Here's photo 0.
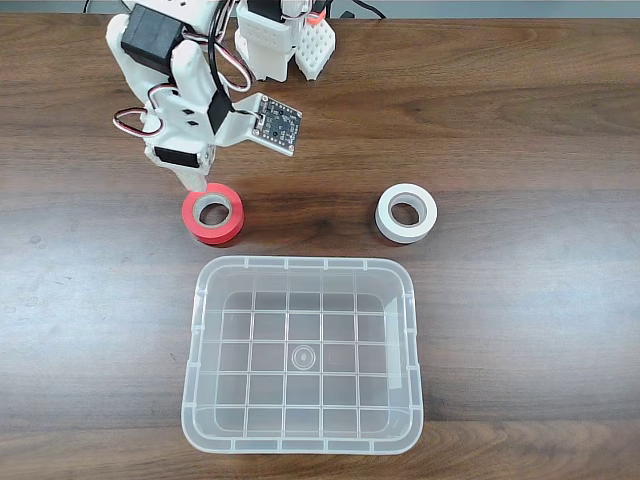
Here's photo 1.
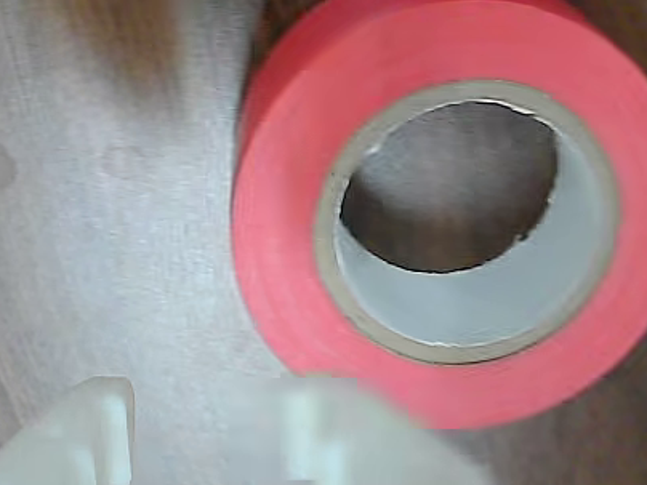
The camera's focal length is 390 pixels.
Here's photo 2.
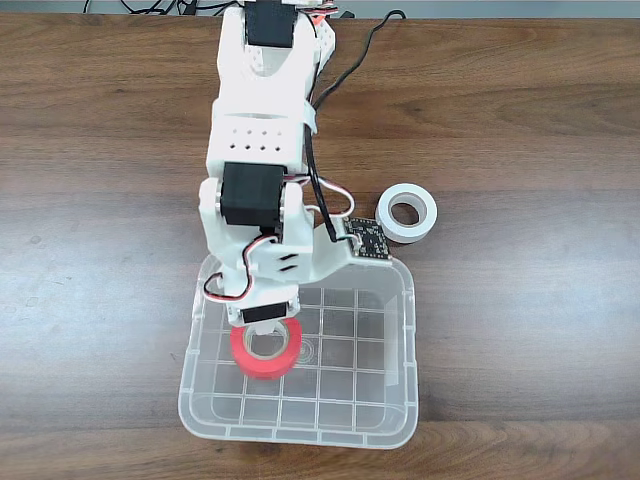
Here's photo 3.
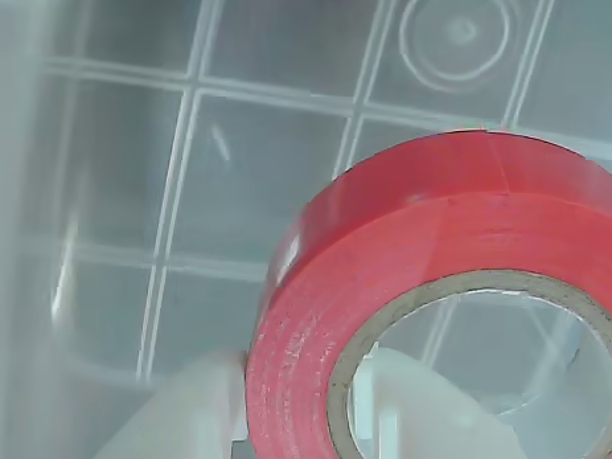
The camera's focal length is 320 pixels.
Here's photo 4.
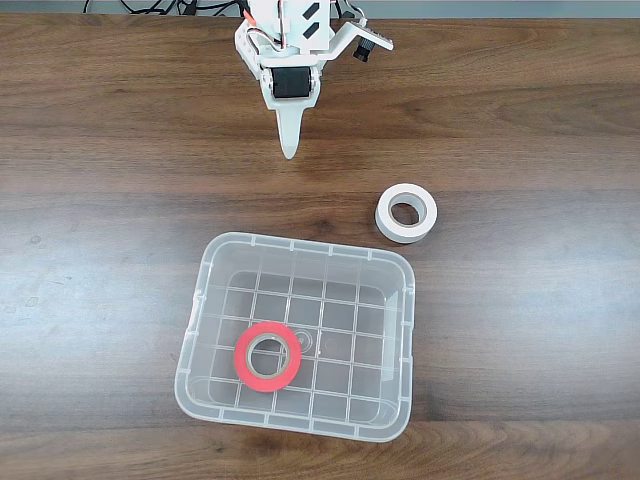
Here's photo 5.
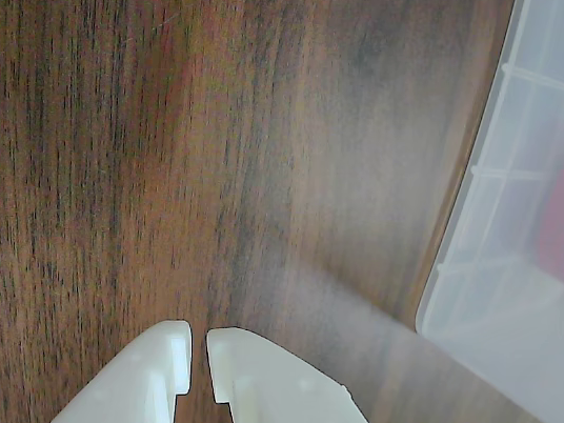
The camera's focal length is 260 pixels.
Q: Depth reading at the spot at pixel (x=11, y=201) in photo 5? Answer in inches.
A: I'd say 4.2 inches.
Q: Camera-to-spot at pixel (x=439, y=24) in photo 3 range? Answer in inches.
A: It's about 8.8 inches away.
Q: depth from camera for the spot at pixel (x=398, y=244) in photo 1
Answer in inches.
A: Around 6.6 inches.
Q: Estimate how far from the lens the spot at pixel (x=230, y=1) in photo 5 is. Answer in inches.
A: I'd say 4.6 inches.
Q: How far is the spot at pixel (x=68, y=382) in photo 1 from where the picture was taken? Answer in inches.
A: Depth: 6.2 inches.
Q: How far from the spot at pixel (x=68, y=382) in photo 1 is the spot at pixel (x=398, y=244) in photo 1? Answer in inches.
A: About 5.9 inches.
